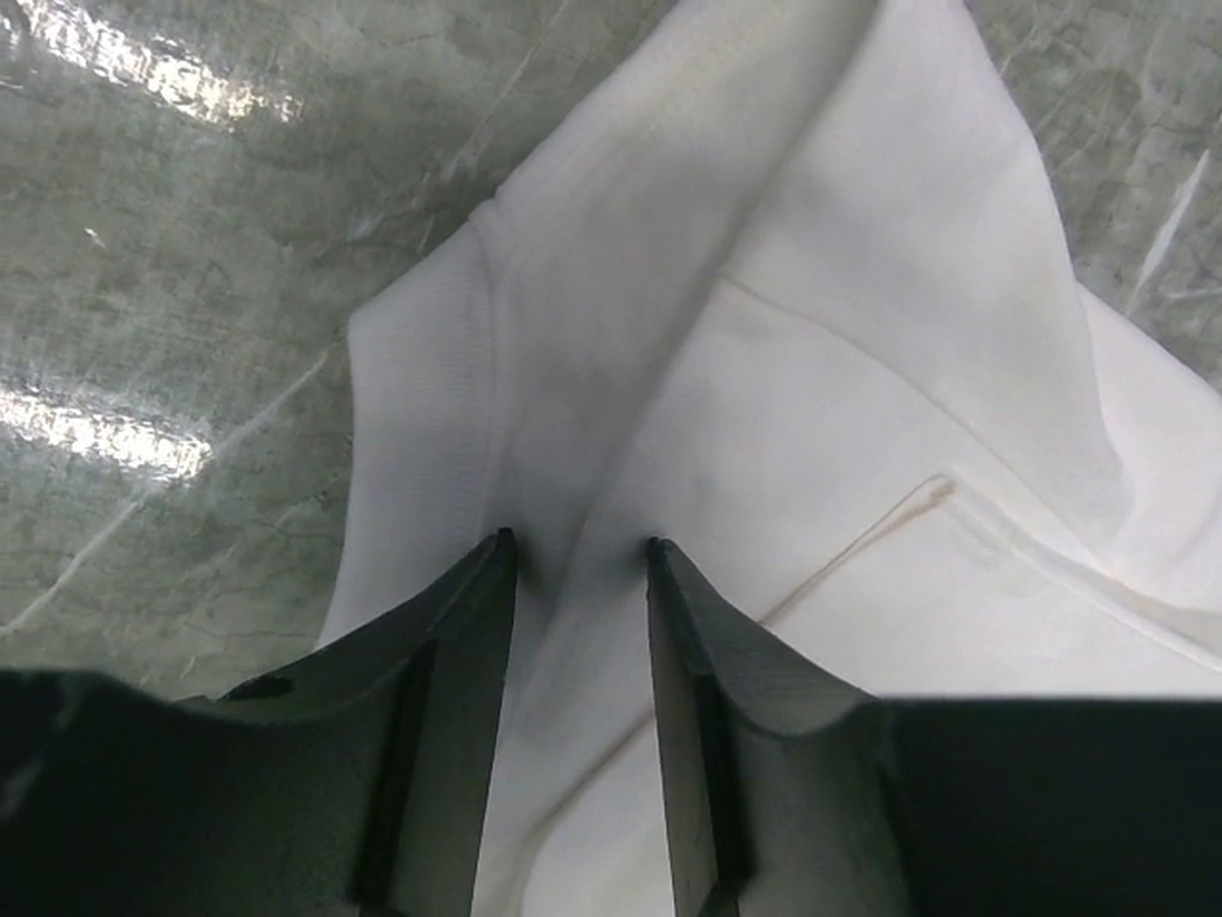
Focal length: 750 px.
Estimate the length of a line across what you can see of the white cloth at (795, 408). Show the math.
Real size ≈ 17.6 cm
Endpoints: (336, 592), (1087, 292)
Apparent size = √((1087 - 336)² + (592 - 292)²) = 809 px
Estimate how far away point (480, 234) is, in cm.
12.9
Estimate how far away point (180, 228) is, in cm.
11.6
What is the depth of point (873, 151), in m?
0.140
